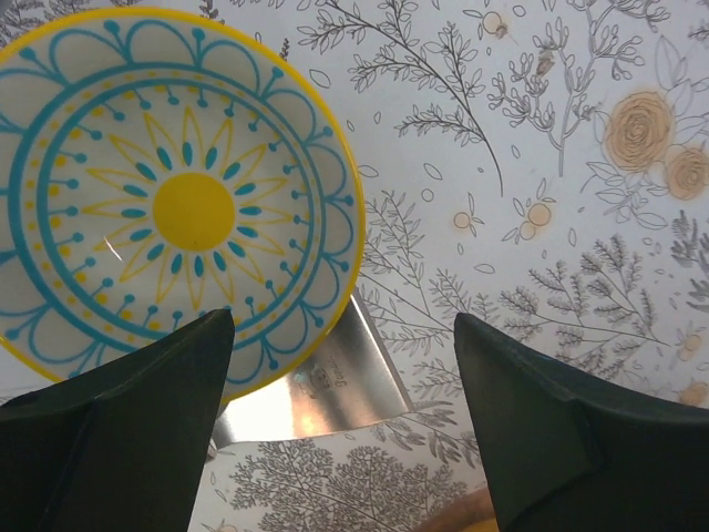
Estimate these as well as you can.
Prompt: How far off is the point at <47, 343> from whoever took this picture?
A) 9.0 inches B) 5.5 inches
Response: B

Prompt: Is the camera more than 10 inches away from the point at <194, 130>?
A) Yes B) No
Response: B

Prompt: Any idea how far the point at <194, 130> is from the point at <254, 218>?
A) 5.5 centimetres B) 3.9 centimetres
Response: B

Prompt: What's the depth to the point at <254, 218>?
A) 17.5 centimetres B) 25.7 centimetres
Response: A

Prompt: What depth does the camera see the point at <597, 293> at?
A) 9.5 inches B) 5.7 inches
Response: A

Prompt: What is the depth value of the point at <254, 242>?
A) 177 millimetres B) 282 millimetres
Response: A

